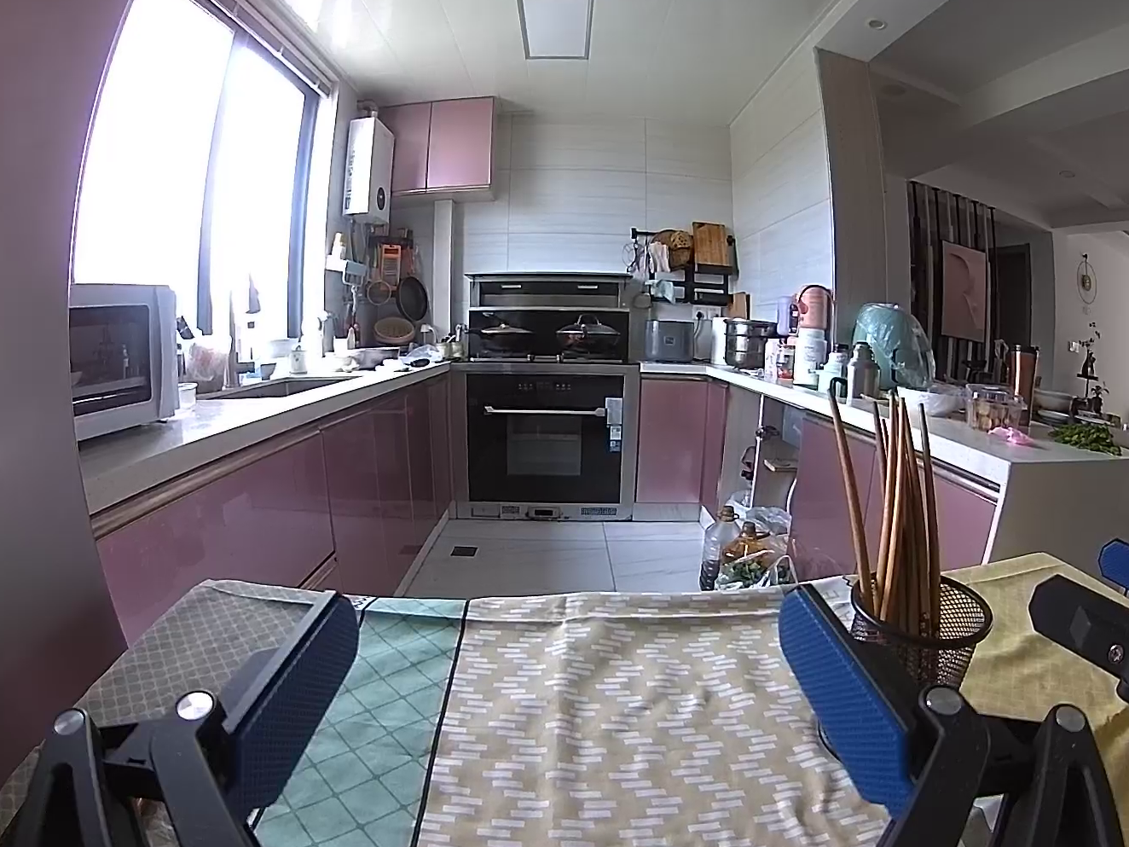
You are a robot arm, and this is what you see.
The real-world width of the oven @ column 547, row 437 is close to 856 millimeters.
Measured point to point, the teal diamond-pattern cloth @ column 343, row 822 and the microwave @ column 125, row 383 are 827 millimeters apart.
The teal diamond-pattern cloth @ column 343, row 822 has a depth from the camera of 193 millimeters.
